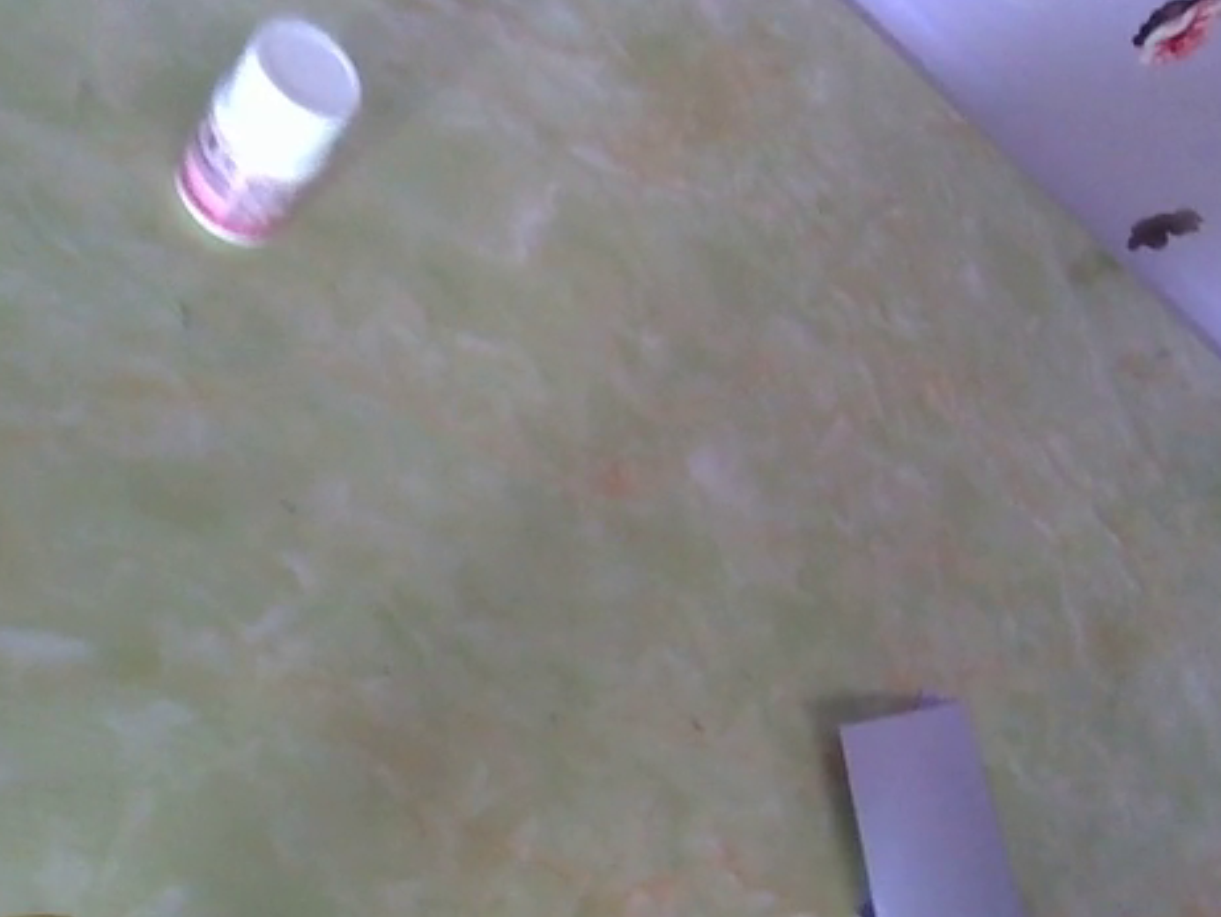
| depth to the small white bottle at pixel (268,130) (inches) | 9.2 |
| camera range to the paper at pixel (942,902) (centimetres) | 35.1 |
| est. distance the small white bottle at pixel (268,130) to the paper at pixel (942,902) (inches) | 12.2 |
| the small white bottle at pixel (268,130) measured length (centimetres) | 5.6 |
